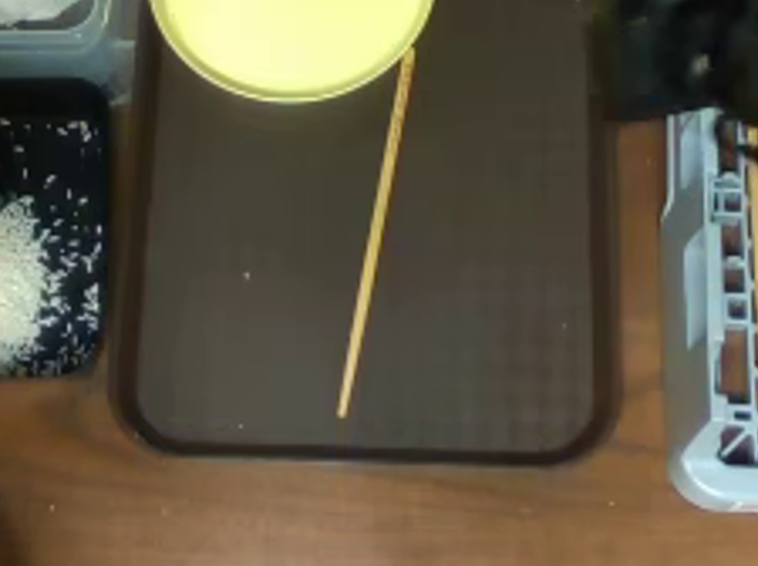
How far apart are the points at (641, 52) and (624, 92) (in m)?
0.020
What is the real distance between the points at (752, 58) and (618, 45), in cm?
8.2
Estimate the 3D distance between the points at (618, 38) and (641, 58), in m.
0.016
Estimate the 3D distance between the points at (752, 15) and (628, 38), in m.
0.068
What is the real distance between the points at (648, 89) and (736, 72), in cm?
7.0
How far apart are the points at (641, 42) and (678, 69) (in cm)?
2.2
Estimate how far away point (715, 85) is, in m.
0.685
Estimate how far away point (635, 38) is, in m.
0.719
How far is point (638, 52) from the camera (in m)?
0.721
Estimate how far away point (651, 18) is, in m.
0.719
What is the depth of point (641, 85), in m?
0.726
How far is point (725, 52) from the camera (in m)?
0.683
